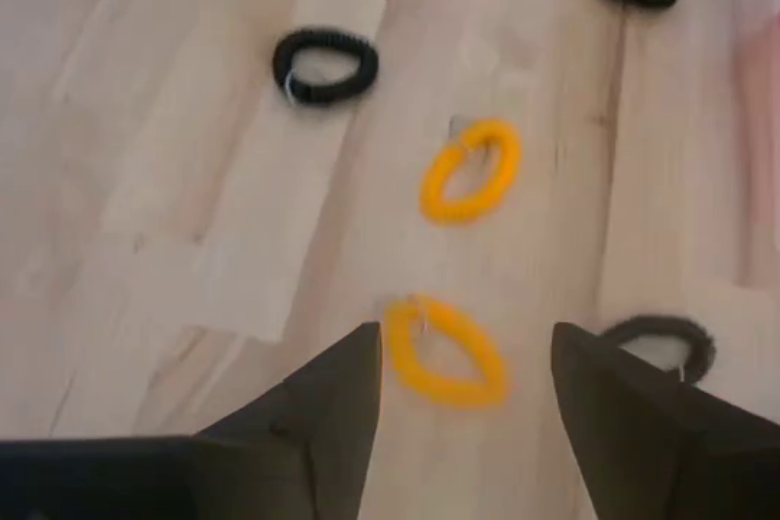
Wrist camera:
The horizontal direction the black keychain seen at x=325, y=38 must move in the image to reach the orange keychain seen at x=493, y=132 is right.
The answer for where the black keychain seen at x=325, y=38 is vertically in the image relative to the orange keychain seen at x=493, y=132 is up.
